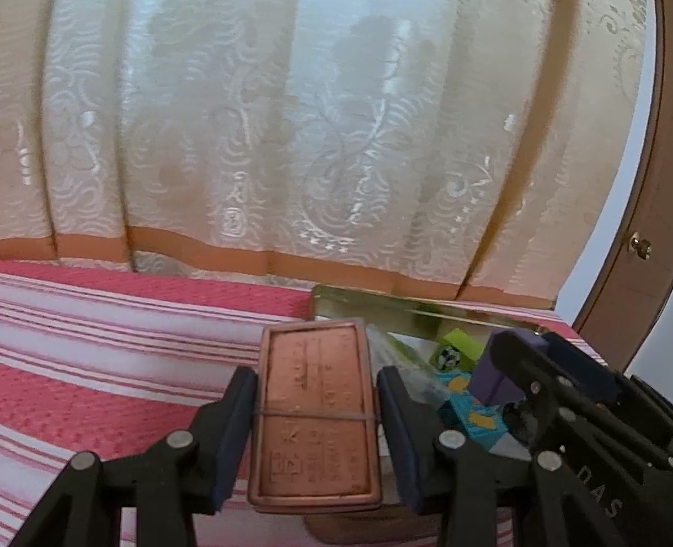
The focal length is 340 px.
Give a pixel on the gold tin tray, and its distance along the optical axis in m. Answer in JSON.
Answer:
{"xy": [381, 307], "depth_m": 0.311}

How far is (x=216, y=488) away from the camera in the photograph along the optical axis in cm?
6.3

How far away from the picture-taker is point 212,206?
309 mm

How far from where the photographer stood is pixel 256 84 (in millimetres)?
247

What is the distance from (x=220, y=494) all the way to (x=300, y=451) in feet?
0.107

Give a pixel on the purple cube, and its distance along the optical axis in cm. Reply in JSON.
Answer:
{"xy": [491, 382], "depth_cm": 15.3}

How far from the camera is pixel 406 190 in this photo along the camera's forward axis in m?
0.346

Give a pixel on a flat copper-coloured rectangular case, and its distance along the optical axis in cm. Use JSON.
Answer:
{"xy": [315, 415], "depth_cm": 10.1}

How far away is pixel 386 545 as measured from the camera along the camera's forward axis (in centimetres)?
14.4

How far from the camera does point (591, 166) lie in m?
0.377

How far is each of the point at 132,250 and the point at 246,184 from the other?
0.520 ft

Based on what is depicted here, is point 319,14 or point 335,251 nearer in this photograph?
point 319,14

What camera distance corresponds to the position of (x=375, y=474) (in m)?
0.087

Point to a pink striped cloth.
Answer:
[22, 355]

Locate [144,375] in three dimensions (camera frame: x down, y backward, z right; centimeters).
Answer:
(7.2, -20.6, -13.7)

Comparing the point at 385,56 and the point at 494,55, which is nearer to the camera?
the point at 385,56

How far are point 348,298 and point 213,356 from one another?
12.6 centimetres

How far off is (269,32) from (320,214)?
0.191 meters

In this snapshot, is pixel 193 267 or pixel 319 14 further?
pixel 193 267

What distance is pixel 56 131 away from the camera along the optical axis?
0.204 m

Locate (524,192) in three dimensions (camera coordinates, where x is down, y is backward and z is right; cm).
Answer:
(-10.4, -37.1, 23.9)
